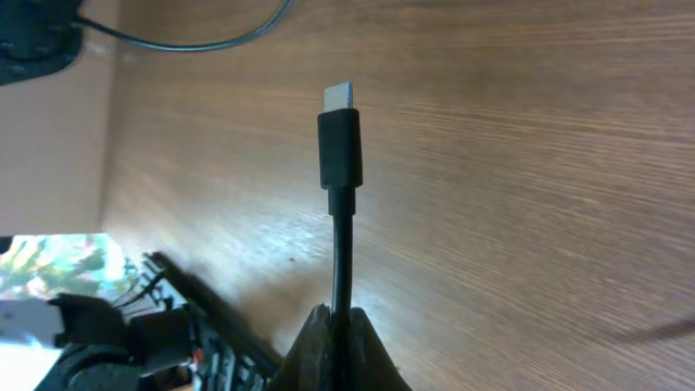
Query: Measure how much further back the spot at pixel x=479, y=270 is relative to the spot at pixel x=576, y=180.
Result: 0.033 m
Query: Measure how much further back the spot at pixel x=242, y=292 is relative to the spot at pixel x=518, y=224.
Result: 0.192 m
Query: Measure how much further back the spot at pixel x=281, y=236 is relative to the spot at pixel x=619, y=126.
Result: 0.177 m
